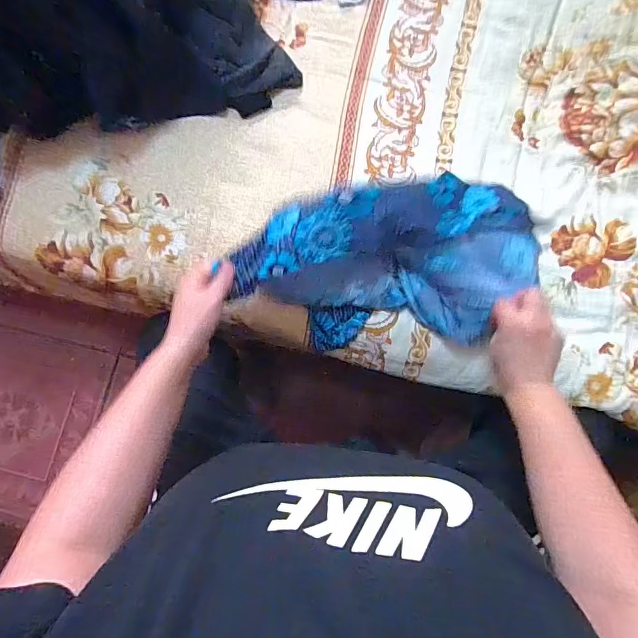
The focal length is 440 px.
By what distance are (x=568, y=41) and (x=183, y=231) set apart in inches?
25.50

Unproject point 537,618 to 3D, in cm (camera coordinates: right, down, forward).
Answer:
(11.1, 15.2, 22.4)

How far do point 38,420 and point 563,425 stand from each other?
1.153 metres

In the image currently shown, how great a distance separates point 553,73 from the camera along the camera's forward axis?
0.668 meters

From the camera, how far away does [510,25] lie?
675 mm

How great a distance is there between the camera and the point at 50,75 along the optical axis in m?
0.559

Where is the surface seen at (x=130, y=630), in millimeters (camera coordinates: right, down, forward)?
(-83, 138, 194)

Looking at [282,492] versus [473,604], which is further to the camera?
[282,492]

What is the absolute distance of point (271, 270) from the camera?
0.484 m

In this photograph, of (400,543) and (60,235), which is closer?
(400,543)

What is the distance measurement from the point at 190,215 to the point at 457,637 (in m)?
0.552

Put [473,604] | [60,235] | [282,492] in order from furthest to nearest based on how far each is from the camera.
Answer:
[60,235] > [282,492] > [473,604]

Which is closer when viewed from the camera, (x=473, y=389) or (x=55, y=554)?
(x=55, y=554)

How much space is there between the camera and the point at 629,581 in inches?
12.67

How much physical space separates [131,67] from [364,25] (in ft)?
1.154

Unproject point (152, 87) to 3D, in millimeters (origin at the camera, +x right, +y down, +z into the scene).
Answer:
(-228, -318, 604)

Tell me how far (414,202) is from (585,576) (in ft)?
1.301

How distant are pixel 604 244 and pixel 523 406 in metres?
0.308

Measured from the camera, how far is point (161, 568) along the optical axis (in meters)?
0.220

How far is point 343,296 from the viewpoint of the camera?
576mm

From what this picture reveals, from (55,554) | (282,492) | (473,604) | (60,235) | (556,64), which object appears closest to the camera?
(473,604)

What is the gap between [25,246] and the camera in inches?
24.15

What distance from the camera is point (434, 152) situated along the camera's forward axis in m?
0.635
